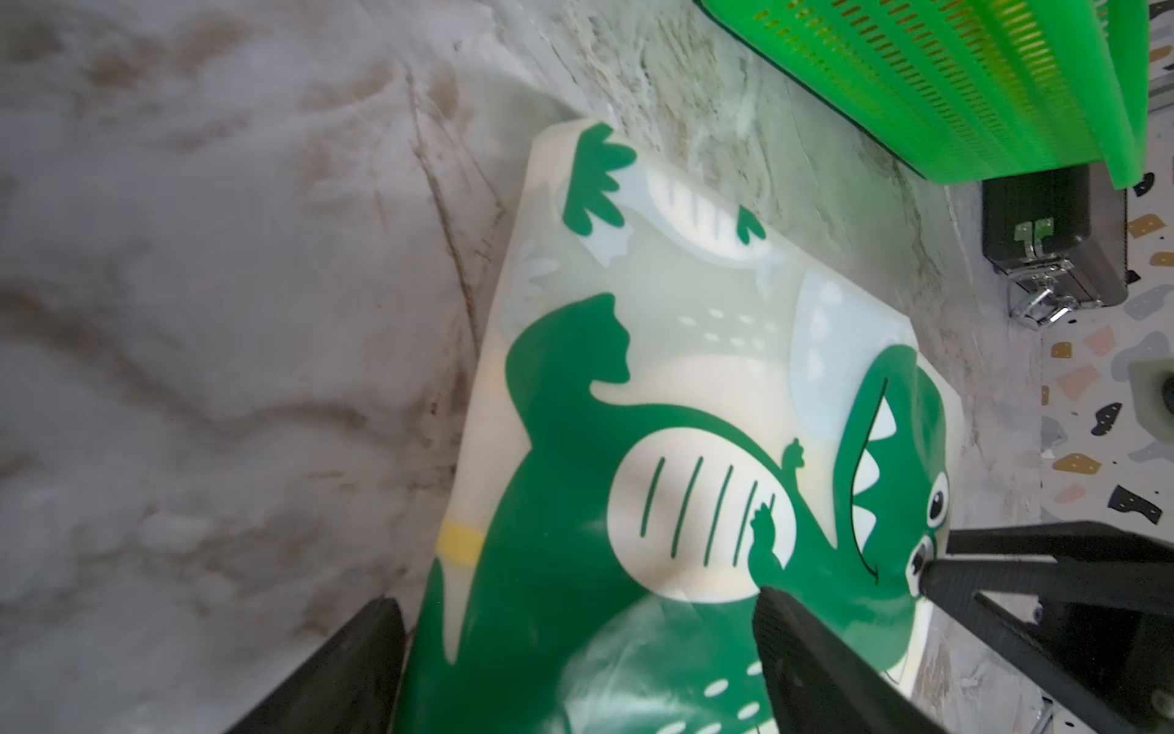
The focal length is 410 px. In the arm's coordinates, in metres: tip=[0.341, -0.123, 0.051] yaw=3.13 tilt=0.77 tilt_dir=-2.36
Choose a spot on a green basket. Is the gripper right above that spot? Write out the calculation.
Green basket: at (992, 87)
Going straight down, the gripper lands at: (581, 611)
Gap right in the picture ≈ 0.202 m
Gap up in the picture ≈ 0.177 m
Picture right, in the arm's axes = (cos(yaw), sin(yaw)) = (cos(3.13), sin(3.13)) = (-1.000, 0.012)
Picture up, in the arm's axes = (-sin(yaw), cos(yaw)) = (-0.012, -1.000)
Move = gap right × picture right + gap up × picture up = 0.202 × (-1.000, 0.012) + 0.177 × (-0.012, -1.000) = (-0.204, -0.175) m
Target = tip + move = (0.341, -0.123) + (-0.204, -0.175) = (0.137, -0.298) m
Distance to move = √((-0.204)² + (-0.175)²) = 0.269 m
Lined up (within 0.02 m)? 0.269 ≥ 0.02, so no
